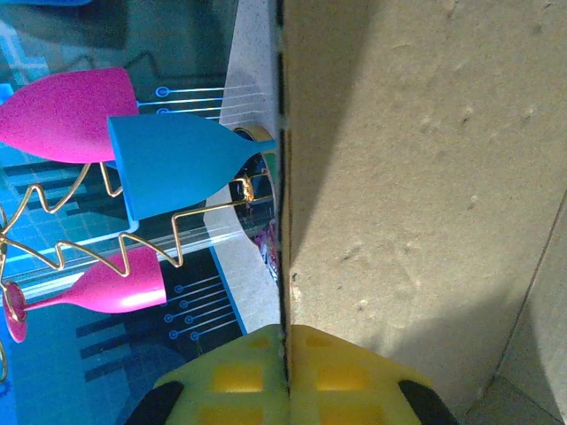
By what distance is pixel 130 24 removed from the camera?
1.200 ft

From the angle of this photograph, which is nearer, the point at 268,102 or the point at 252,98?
the point at 268,102

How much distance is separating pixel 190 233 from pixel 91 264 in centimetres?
21.1

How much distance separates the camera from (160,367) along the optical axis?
0.683 meters

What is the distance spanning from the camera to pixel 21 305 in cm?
40.3

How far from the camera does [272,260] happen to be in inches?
14.61

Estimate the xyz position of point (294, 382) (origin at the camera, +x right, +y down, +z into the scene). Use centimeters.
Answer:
(0.2, 3.1, 6.4)

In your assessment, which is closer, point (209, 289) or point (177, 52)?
point (177, 52)

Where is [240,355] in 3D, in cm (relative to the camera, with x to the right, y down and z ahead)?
(-1.0, 3.0, 7.4)

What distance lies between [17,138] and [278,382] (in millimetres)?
319

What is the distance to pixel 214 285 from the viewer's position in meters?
0.800

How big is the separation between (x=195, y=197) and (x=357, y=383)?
0.235 metres

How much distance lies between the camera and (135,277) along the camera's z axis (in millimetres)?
429

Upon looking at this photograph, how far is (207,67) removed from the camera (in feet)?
1.476

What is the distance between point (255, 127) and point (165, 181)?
18.0 cm

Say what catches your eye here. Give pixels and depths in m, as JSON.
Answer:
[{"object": "box", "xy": [425, 177], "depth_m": 0.126}]

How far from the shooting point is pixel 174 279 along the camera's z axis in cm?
78.0

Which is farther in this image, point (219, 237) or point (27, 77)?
point (219, 237)
